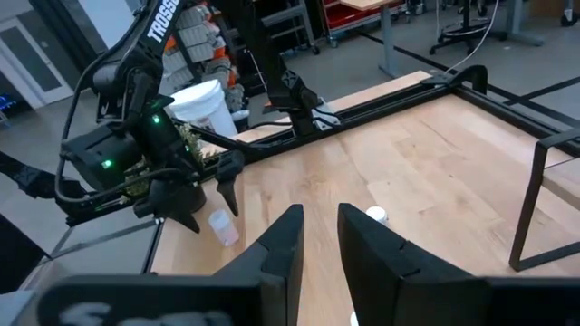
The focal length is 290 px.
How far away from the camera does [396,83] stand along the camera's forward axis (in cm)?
81.3

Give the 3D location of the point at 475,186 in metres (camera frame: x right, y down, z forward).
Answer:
(0.289, 0.033, 0.459)

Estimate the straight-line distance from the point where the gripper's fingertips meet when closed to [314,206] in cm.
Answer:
42.5

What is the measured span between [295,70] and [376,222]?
409.1cm

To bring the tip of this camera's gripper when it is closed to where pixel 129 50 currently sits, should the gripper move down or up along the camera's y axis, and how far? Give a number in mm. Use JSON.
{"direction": "up", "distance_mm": 162}

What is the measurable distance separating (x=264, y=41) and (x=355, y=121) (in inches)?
11.17

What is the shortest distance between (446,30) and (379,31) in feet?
4.344

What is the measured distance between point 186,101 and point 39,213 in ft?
6.215

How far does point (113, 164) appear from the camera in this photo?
0.353 meters

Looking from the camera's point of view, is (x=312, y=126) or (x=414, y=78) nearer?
(x=312, y=126)

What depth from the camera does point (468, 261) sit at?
36.7 centimetres

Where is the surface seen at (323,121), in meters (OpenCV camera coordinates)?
(0.078, -0.105, 0.721)

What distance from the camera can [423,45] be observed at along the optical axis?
331.1cm

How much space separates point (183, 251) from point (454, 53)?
127.92 inches

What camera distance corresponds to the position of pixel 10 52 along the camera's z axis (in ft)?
15.480

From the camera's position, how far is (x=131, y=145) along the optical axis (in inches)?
14.65

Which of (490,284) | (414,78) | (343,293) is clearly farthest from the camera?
(414,78)

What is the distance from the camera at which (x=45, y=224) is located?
8.317 ft

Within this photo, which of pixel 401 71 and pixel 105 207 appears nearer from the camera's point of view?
pixel 105 207

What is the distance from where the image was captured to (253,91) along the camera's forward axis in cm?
360.5

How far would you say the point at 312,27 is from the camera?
438.6 cm

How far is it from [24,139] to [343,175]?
5.511m

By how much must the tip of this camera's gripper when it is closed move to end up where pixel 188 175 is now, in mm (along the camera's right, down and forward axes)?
(-155, -4, 300)

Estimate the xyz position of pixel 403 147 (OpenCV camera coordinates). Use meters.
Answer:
(0.226, -0.036, 0.590)

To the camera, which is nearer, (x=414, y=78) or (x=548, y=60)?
(x=414, y=78)

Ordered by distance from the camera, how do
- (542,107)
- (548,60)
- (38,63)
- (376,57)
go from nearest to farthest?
(542,107), (548,60), (376,57), (38,63)

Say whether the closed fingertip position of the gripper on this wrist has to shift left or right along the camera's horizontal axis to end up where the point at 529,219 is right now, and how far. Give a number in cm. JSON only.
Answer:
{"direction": "right", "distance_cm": 22.8}
